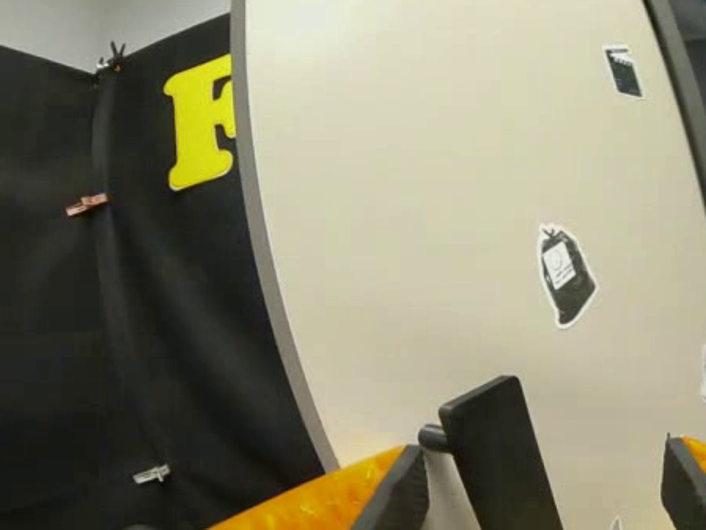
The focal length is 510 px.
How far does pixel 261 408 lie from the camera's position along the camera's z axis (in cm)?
99.2

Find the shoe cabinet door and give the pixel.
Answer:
(448, 172)

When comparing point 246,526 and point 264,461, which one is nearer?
point 246,526

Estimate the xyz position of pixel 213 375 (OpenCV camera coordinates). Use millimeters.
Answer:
(-303, 253, 1026)

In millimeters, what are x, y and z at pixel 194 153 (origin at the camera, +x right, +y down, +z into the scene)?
(-361, -262, 1070)

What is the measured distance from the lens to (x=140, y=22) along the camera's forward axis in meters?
1.204

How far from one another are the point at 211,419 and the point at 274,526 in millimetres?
1006

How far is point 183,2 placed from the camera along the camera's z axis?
1163mm

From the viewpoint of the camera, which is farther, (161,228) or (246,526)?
(161,228)

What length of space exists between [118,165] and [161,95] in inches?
8.15

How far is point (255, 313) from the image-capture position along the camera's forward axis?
3.323 ft

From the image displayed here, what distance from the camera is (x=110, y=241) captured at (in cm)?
109.9

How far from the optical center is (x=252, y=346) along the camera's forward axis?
3.307 ft

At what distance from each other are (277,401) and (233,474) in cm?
23.5

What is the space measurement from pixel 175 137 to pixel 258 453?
772 millimetres

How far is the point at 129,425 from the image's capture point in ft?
3.377

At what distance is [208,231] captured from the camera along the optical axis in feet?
3.450
